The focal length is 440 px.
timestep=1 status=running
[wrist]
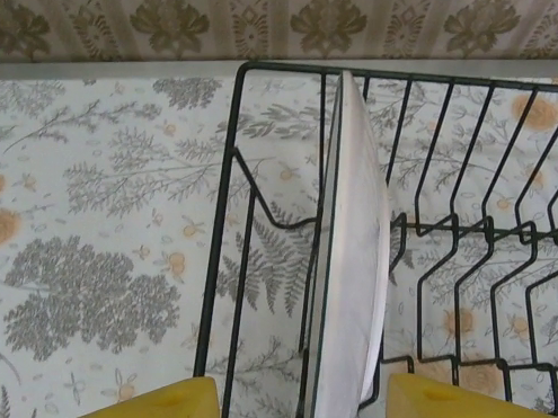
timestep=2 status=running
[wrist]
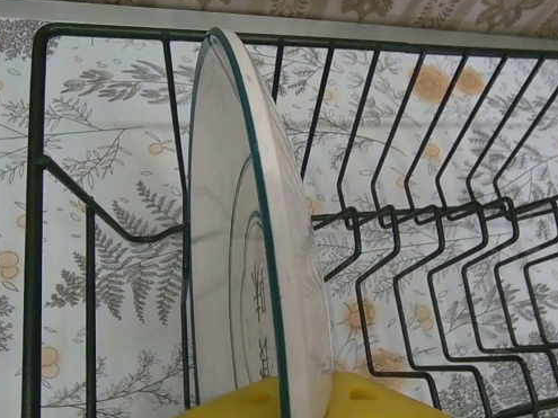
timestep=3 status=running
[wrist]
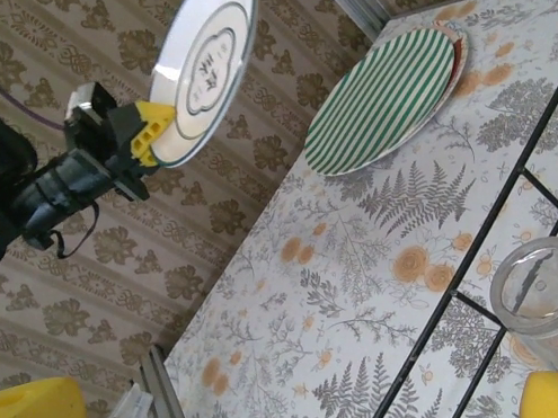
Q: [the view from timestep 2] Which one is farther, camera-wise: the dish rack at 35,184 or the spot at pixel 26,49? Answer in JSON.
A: {"value": "spot at pixel 26,49"}
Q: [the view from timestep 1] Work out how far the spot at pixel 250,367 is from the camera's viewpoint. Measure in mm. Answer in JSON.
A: {"value_mm": 297}
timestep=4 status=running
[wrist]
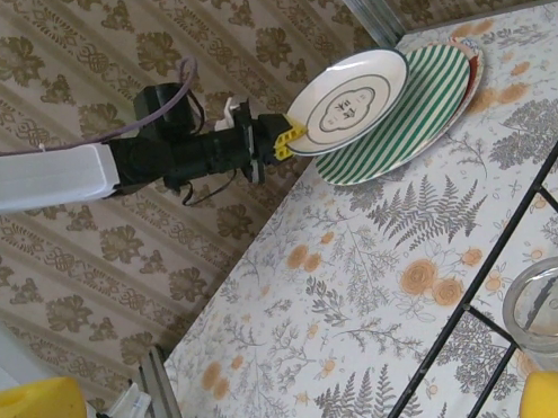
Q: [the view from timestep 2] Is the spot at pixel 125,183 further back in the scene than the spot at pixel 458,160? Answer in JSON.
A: {"value": false}
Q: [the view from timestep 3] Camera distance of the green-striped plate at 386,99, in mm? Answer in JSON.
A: {"value_mm": 606}
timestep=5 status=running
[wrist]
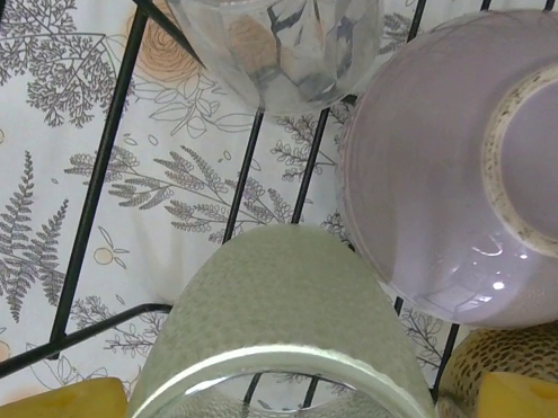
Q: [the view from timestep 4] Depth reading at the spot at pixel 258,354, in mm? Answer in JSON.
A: {"value_mm": 551}
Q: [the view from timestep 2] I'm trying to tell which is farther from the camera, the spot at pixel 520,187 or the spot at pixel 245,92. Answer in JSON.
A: {"value": "spot at pixel 520,187"}
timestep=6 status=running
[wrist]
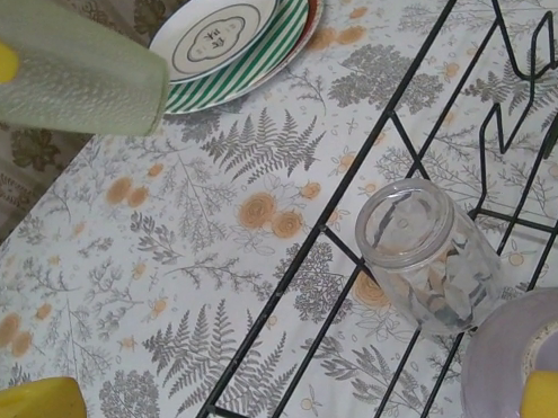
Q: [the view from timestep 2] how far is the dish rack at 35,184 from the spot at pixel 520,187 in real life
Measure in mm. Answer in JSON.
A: {"value_mm": 344}
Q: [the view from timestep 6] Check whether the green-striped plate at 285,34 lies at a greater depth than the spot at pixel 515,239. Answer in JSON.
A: {"value": true}
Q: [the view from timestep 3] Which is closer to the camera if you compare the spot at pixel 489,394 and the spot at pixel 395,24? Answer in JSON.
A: {"value": "spot at pixel 489,394"}
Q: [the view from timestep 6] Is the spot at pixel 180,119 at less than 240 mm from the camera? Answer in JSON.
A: {"value": false}
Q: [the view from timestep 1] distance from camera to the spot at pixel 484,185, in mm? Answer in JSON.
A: {"value_mm": 358}
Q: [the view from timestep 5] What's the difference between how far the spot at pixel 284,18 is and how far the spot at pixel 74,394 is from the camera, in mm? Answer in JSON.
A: {"value_mm": 32}
